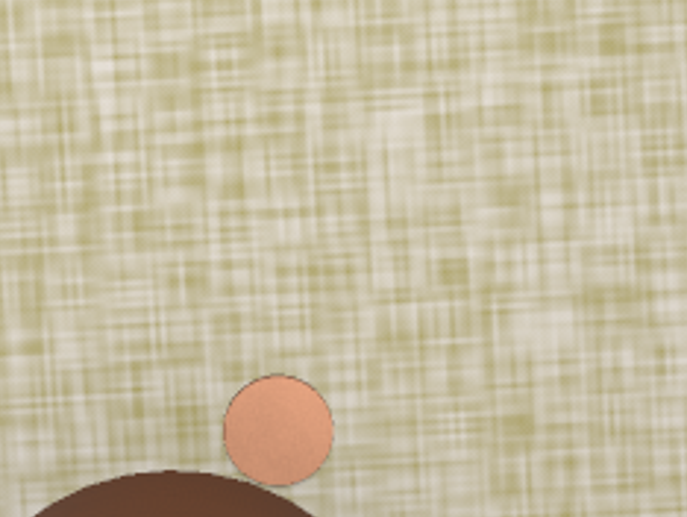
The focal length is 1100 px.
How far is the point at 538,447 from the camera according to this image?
237 millimetres

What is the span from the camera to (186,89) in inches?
8.83

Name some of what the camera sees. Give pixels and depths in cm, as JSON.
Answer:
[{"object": "coin", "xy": [277, 430], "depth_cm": 23.0}]

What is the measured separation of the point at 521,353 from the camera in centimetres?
23.5

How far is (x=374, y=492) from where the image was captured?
0.771 ft

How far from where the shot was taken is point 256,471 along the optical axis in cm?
23.0

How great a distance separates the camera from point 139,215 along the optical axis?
226 mm
